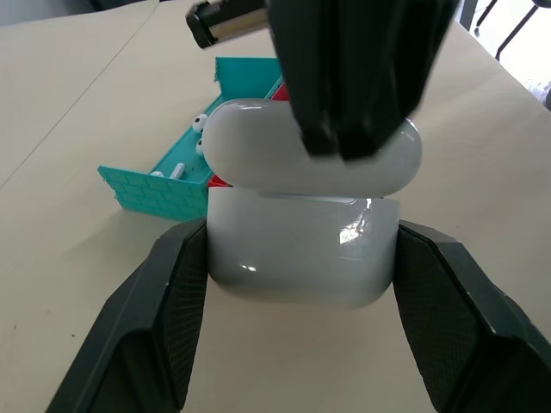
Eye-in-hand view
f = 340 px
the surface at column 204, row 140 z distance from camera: 0.083 metres
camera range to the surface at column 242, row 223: 0.084 metres
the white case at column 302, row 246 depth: 0.082 metres
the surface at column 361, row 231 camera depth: 0.082 metres
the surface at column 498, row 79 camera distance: 0.318 metres
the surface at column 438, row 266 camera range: 0.069 metres
